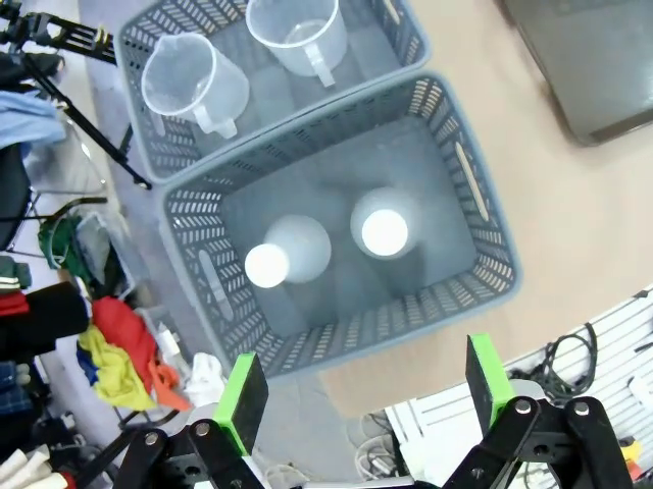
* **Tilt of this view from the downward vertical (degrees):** 11
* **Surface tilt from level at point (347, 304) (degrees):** 2
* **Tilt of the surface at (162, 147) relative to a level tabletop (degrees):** 88
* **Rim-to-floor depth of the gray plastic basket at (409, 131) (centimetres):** 12.2
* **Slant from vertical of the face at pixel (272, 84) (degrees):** 89
